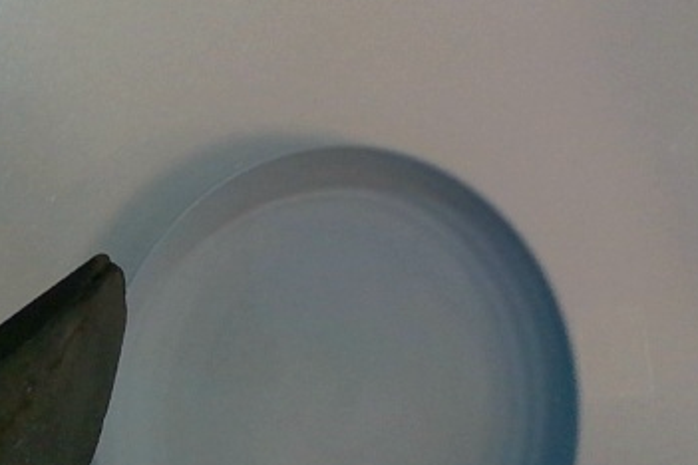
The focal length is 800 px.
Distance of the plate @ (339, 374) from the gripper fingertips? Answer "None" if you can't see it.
233 millimetres.
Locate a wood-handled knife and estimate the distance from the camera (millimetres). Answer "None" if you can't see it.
None
